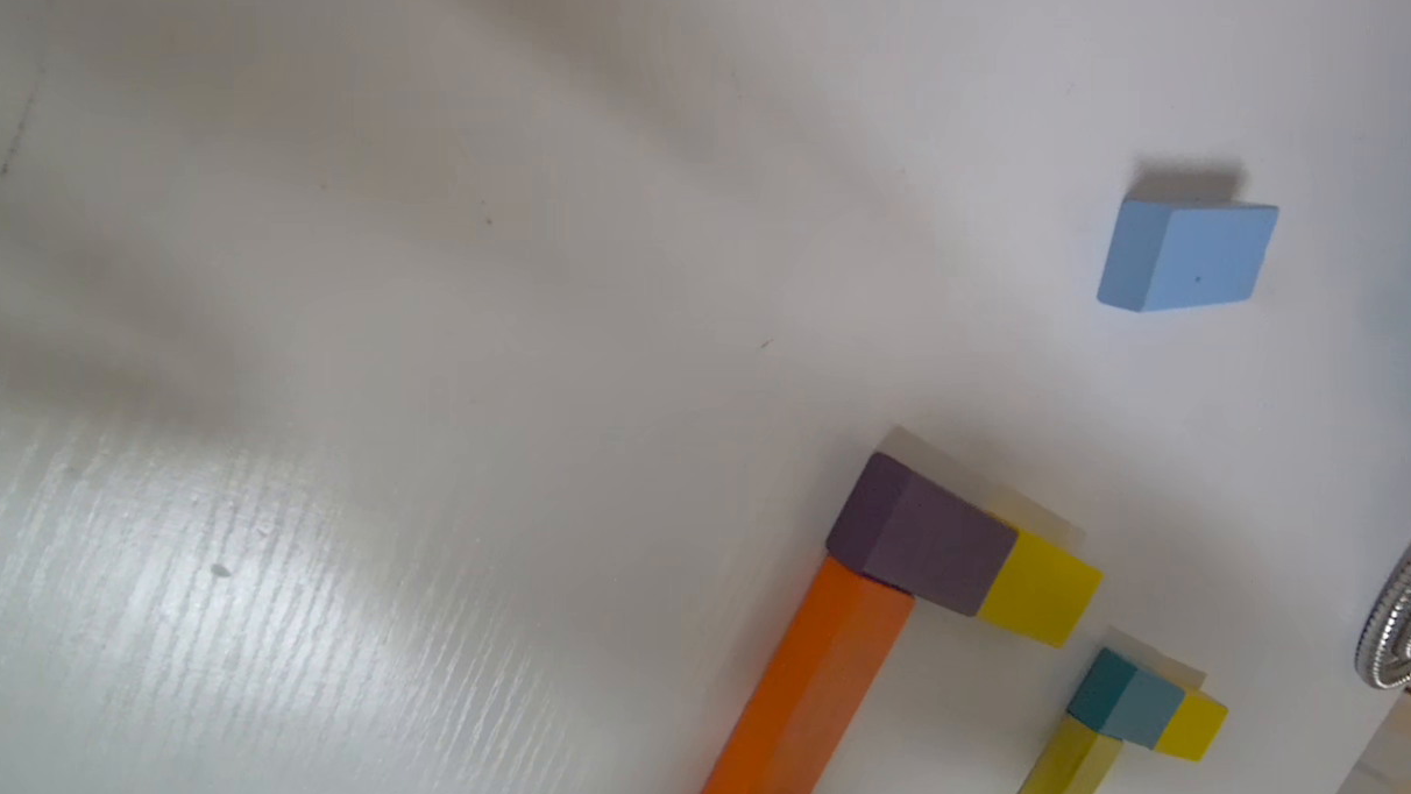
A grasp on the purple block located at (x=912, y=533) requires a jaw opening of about 1.1 inches.
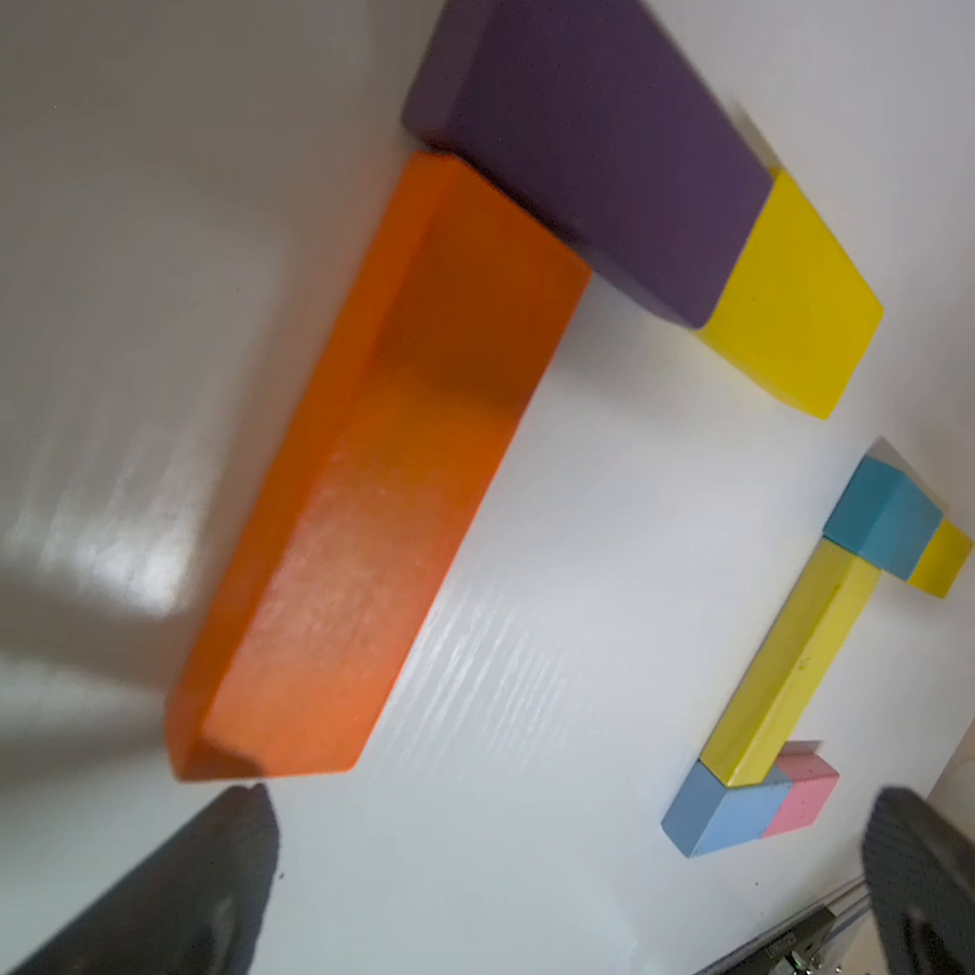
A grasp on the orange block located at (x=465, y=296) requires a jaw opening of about 1.2 inches.
